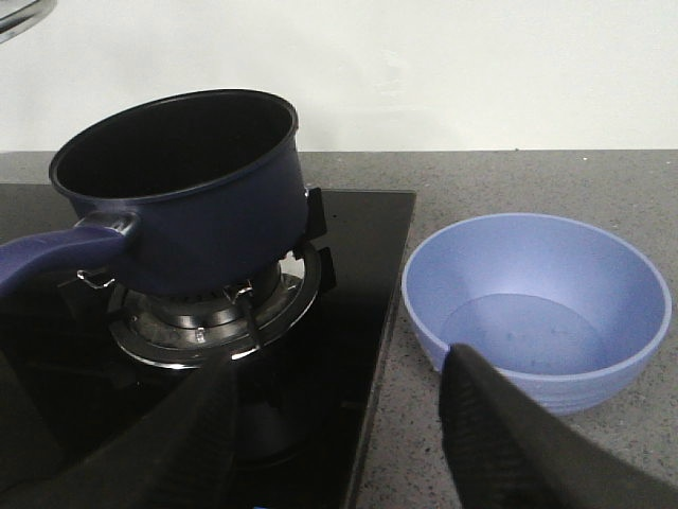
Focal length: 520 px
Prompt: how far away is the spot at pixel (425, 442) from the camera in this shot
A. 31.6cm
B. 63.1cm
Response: A.

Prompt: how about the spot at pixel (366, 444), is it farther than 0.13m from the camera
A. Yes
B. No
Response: A.

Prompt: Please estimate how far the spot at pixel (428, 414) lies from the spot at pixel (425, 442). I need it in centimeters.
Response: 2.0cm

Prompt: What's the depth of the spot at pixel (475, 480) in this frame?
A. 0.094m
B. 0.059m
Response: A.

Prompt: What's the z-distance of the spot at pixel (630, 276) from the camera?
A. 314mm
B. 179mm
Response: A.

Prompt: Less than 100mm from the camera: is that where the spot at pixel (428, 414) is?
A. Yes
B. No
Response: B.

